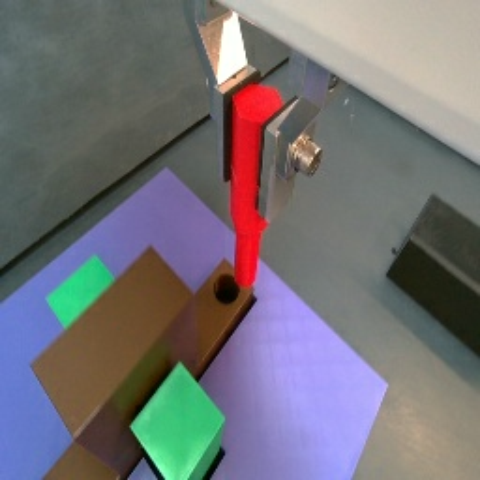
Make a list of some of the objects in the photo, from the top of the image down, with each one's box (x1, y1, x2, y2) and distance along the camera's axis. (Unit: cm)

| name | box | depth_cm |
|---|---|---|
| purple board | [0, 171, 386, 480] | 19.1 |
| black block | [388, 195, 480, 354] | 26.4 |
| brown block | [32, 249, 197, 476] | 11.2 |
| green block | [47, 255, 114, 328] | 15.5 |
| brown block | [195, 261, 255, 379] | 21.0 |
| green block | [131, 364, 225, 480] | 12.9 |

